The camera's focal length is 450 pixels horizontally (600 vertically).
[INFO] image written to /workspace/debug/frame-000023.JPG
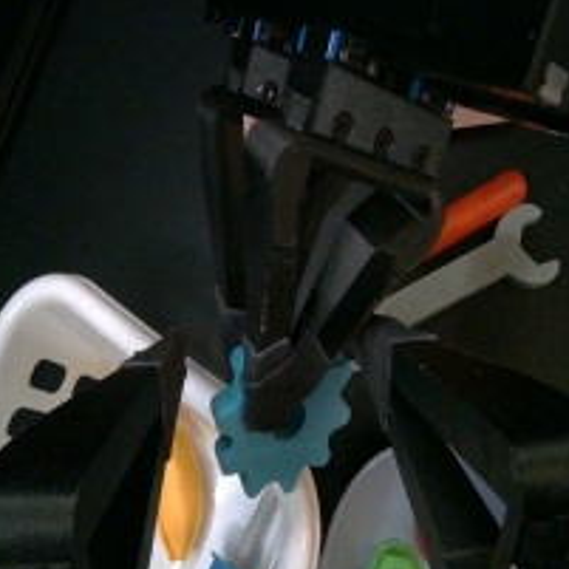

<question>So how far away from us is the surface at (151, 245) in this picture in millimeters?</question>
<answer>357</answer>
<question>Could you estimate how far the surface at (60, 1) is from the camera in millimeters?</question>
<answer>427</answer>
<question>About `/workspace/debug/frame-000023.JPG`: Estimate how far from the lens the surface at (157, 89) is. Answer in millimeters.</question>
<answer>386</answer>
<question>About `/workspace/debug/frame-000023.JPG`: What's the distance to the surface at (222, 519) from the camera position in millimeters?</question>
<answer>303</answer>
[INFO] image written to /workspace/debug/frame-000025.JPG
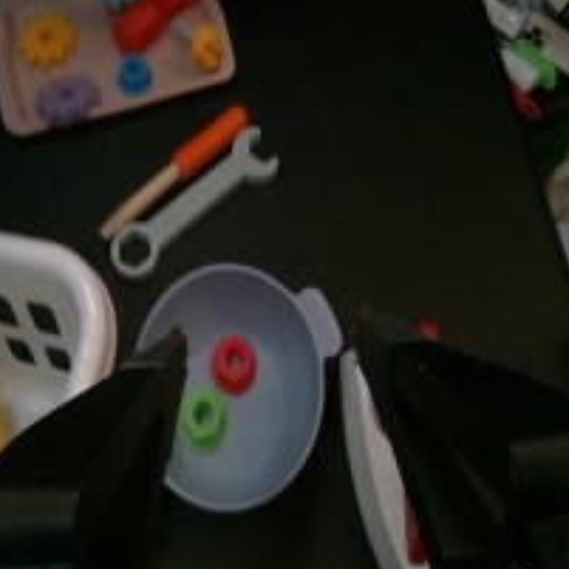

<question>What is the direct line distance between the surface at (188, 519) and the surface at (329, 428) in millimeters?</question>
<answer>110</answer>
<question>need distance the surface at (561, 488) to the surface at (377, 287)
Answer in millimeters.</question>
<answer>308</answer>
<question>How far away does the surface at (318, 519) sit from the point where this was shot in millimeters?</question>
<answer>309</answer>
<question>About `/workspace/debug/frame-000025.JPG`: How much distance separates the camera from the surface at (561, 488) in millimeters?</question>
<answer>74</answer>
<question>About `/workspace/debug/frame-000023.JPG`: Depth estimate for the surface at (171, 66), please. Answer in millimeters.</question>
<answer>388</answer>
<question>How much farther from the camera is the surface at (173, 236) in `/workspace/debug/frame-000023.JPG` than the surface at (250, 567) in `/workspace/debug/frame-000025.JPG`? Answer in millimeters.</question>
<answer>62</answer>
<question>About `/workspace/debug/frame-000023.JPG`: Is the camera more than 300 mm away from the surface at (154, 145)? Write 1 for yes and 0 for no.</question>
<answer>1</answer>
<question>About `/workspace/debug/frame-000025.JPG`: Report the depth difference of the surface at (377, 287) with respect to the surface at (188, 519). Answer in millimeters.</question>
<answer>83</answer>
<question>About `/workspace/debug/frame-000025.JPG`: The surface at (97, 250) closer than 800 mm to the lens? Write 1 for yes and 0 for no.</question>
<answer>1</answer>
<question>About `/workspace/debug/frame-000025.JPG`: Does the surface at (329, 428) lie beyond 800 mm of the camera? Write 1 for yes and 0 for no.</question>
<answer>0</answer>
